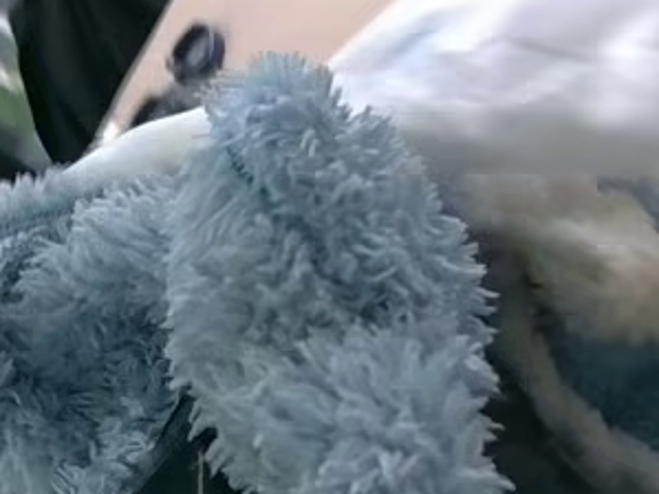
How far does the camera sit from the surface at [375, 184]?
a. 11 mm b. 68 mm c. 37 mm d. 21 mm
b.
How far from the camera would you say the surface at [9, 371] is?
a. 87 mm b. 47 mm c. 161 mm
a.
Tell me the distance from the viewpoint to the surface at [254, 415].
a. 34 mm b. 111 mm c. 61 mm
c.
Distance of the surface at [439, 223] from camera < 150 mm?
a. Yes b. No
a.
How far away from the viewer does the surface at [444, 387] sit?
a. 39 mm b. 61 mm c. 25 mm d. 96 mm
b.
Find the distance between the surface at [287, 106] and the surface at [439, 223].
15 mm.
